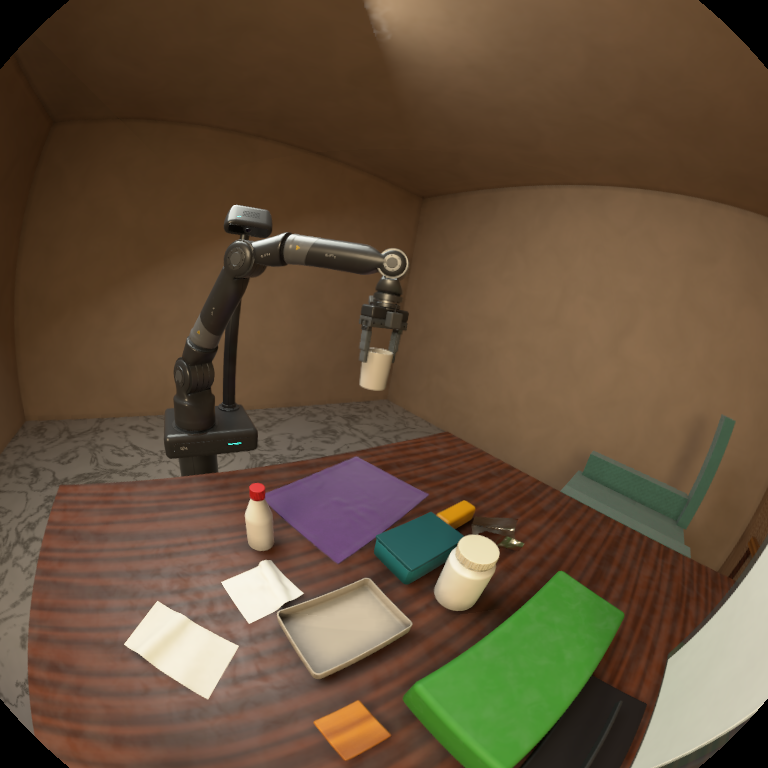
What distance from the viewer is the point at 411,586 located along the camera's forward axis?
527 mm

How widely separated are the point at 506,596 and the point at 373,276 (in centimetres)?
350.5

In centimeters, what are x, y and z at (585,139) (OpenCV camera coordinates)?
(146.4, -177.6, 129.4)

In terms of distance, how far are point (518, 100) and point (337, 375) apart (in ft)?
10.958

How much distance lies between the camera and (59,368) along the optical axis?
1584 mm

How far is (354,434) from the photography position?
9.753 feet

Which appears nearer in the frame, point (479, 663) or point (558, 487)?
point (479, 663)

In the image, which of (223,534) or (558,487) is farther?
(558,487)

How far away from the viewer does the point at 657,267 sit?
1.567 metres

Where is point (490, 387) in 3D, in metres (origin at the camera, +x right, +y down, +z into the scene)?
(1.104, 0.036, 2.971)

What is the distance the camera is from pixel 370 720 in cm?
22.8

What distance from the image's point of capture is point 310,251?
0.640 m

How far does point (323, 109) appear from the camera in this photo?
65.54 inches

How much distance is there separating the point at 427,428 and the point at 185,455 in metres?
2.902

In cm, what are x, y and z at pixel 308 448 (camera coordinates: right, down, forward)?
(-66.0, 56.4, 252.0)

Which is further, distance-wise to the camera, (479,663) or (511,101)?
(511,101)

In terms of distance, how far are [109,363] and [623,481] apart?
4.174 meters

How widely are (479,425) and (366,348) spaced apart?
8.820ft

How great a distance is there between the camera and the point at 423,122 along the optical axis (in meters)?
1.742

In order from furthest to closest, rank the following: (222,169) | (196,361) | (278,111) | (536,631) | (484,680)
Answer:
(222,169) > (278,111) > (196,361) > (536,631) > (484,680)

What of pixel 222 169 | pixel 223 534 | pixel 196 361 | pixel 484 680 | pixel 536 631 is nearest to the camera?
pixel 484 680

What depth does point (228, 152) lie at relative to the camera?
1.984 meters

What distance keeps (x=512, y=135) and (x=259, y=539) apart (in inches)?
110.83
